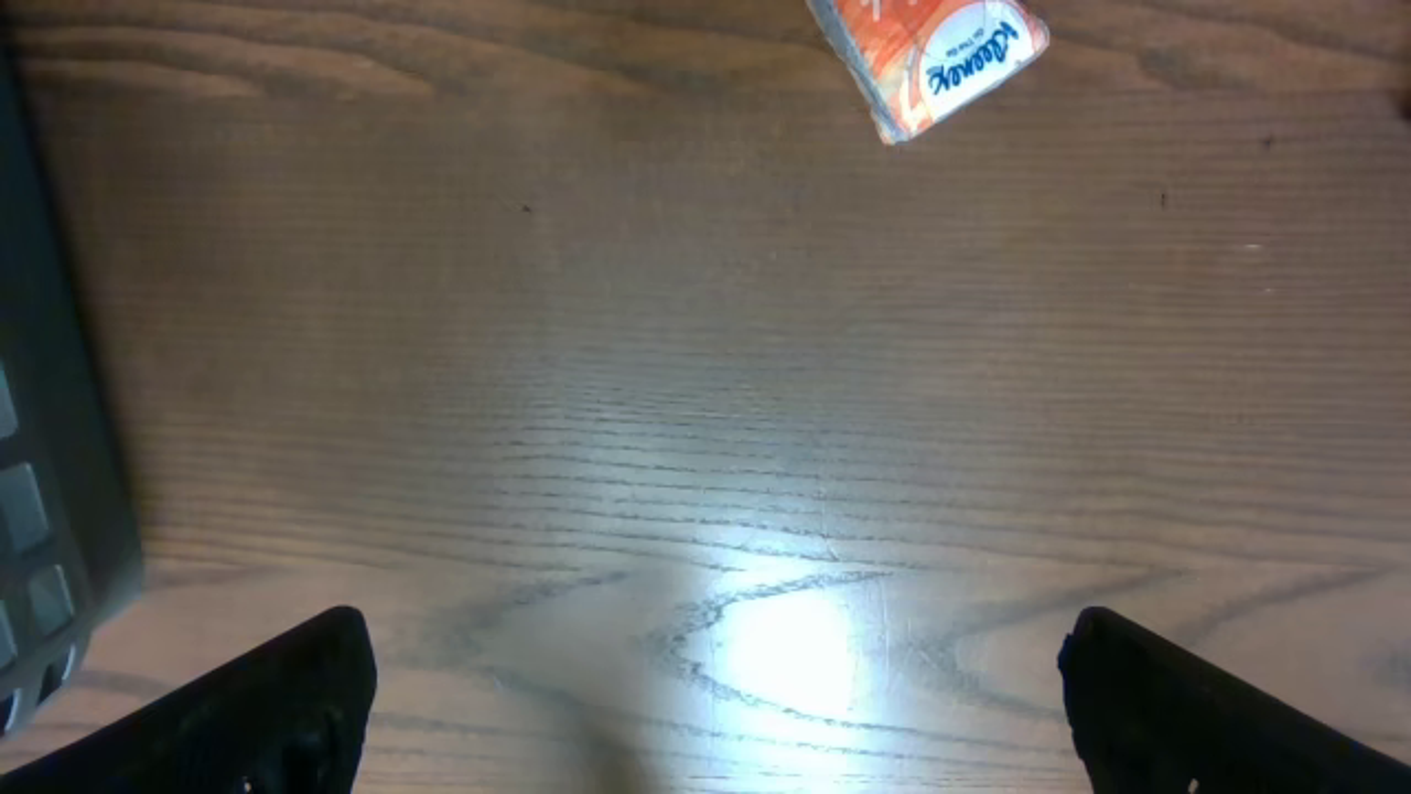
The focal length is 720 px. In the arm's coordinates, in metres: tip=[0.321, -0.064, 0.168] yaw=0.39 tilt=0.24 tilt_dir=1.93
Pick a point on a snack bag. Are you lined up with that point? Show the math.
Snack bag: pixel (929, 51)
Where the gripper would land: (705, 385)
Offset right in the image ≈ 0.067 m
Offset up in the image ≈ 0.110 m
Image right, in the arm's axes = (cos(yaw), sin(yaw)) = (cos(0.39), sin(0.39)) = (0.925, 0.380)
Image up, in the arm's axes = (-sin(yaw), cos(yaw)) = (-0.380, 0.925)
Move = offset right × image right + offset up × image up = 0.067 × (0.925, 0.380) + 0.110 × (-0.380, 0.925) = (0.020, 0.127) m
Goal = tip + move = (0.321, -0.064) + (0.020, 0.127) = (0.341, 0.063) m
Distance to move = √(0.020² + 0.127²) = 0.129 m
Lined up (within 0.02 m)? 0.129 ≥ 0.02, so no
